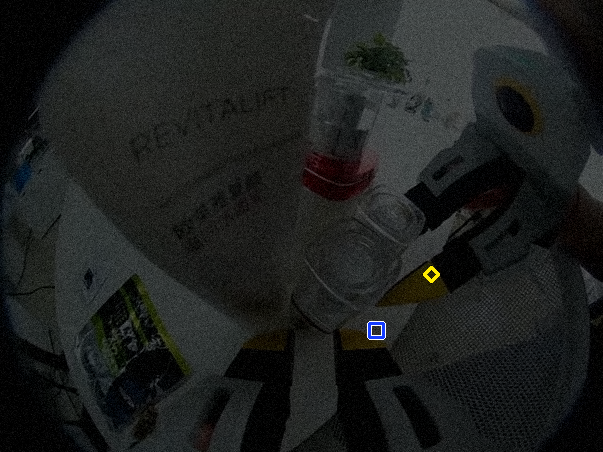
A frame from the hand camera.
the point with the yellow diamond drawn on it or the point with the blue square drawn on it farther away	point with the blue square drawn on it
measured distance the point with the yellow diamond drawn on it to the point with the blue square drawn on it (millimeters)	95
